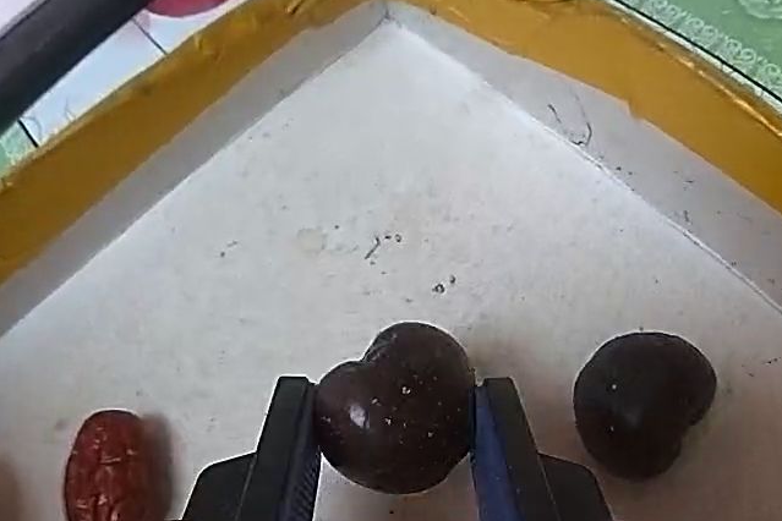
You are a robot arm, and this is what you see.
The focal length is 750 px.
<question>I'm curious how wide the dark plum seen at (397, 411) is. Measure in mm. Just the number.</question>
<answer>28</answer>
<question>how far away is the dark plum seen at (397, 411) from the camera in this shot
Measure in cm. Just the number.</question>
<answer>11.3</answer>
